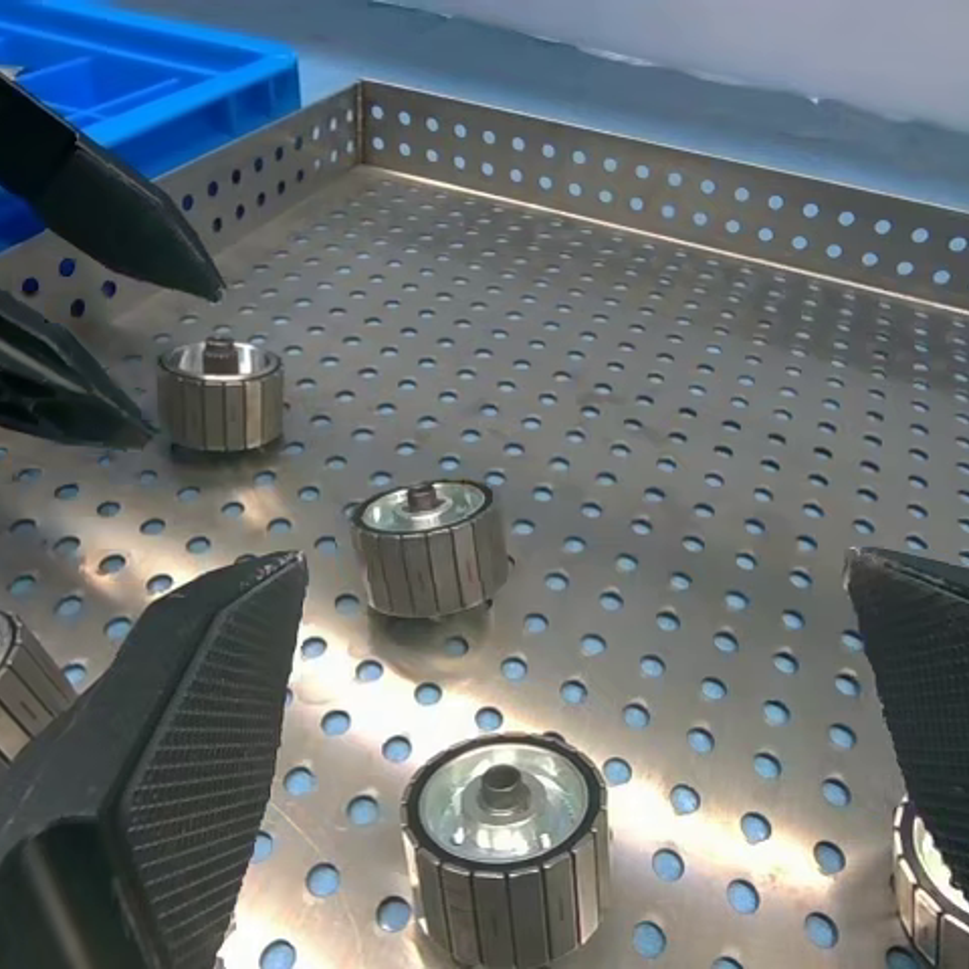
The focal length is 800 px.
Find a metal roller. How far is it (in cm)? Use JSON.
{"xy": [507, 812], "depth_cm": 14.2}
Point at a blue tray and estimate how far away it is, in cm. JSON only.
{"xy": [77, 55], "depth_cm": 39.4}
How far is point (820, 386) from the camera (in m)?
0.307
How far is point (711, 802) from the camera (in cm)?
17.9
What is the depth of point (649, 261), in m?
0.376
